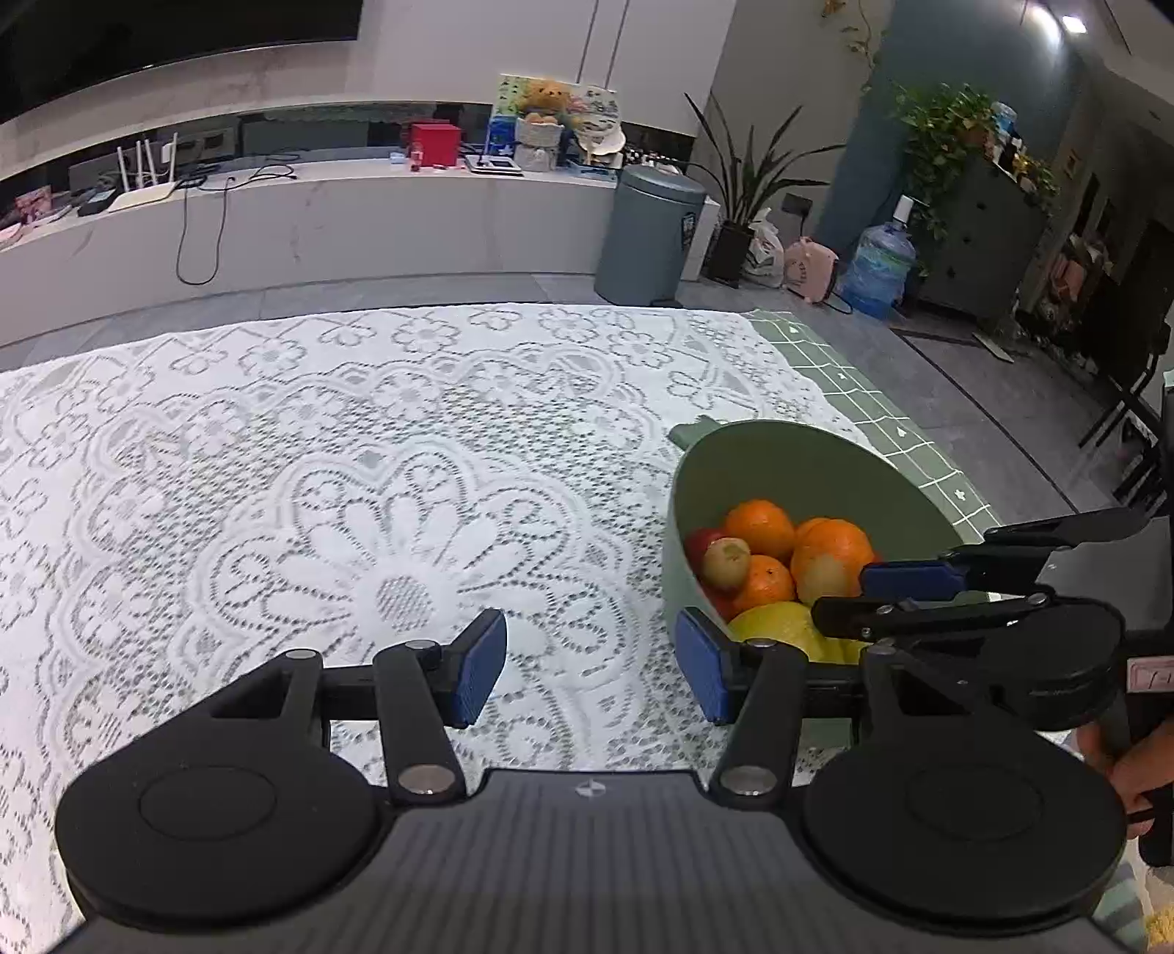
Input: To make the fruit near <727, 558> as far from the camera as the potted plant near <748, 183>, which way would the fruit near <727, 558> need to move, away from the camera or toward the camera?
Output: Away from the camera.
Input: In top-left-origin pixel coordinates, would checking whether the y of the fruit near <727, 558> is below the y of the potted plant near <748, 183> numerically return true?
Output: No.
